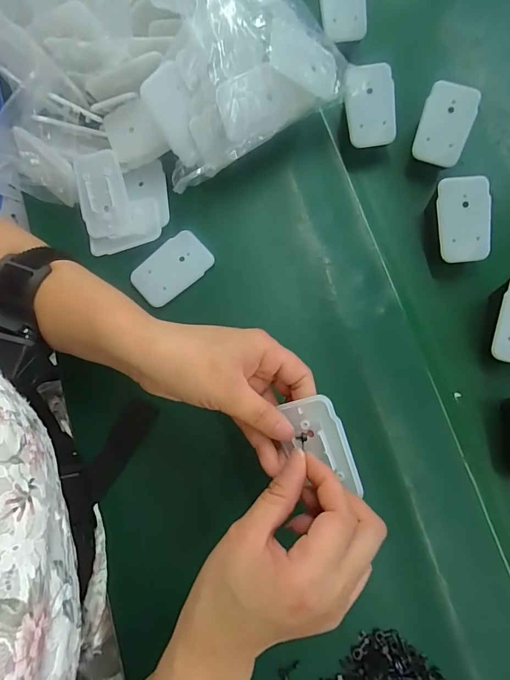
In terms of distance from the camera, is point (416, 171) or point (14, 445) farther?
point (416, 171)

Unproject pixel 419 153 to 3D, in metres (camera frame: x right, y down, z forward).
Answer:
(0.146, -0.166, 0.340)

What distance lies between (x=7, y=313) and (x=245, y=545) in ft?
0.702

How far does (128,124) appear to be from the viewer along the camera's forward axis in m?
0.324

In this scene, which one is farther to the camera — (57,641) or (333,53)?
(333,53)

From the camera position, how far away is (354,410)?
1.060 ft

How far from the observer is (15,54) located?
0.305 meters

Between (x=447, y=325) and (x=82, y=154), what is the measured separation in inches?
13.84

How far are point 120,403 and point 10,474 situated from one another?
137 millimetres

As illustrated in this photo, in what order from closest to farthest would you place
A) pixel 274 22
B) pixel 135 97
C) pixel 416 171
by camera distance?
pixel 274 22, pixel 135 97, pixel 416 171

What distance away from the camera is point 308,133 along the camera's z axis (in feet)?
1.154

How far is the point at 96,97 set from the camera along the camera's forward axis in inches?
12.59

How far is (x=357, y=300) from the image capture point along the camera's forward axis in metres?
0.331

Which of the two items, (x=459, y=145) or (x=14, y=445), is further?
(x=459, y=145)

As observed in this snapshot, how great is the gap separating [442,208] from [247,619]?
0.319 m

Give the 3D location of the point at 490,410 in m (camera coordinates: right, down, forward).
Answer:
(0.195, 0.058, 0.317)

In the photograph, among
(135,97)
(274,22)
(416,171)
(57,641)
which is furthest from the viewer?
(416,171)

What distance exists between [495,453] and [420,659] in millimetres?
164

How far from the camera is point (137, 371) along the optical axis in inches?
8.94

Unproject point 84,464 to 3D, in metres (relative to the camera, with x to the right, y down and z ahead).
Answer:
(-0.137, 0.100, 0.306)

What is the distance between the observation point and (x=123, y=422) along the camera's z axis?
1.036 ft

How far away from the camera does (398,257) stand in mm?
352

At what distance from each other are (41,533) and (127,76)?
0.327m
